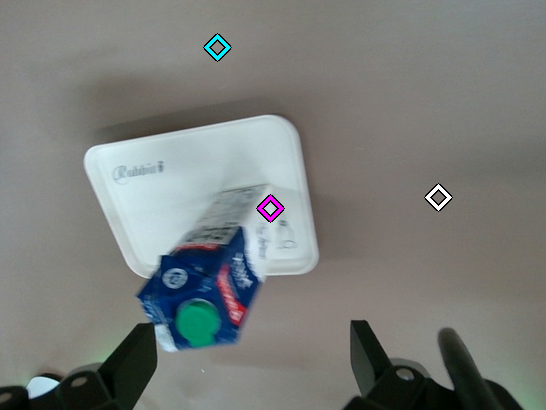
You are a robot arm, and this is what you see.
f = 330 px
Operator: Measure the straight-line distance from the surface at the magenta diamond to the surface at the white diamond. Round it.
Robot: 20 cm
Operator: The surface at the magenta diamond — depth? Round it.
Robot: 41 cm
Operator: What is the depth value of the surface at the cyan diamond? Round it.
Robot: 37 cm
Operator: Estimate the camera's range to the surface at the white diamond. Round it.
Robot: 38 cm
